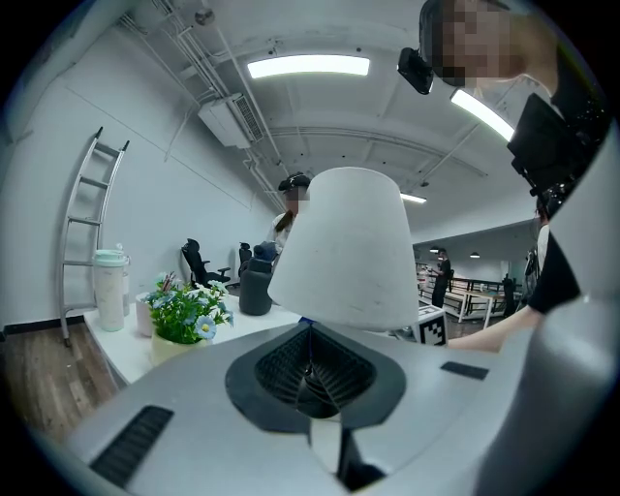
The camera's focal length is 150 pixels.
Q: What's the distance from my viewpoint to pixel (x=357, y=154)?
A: Estimated at 3.104 metres.
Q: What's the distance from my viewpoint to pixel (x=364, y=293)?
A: Estimated at 0.119 metres.
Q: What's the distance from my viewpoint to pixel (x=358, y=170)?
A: Estimated at 0.154 metres.
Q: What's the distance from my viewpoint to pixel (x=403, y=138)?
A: Estimated at 2.093 metres.
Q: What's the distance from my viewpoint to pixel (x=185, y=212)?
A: Estimated at 1.968 metres.
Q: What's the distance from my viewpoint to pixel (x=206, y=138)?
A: Estimated at 1.955 metres.
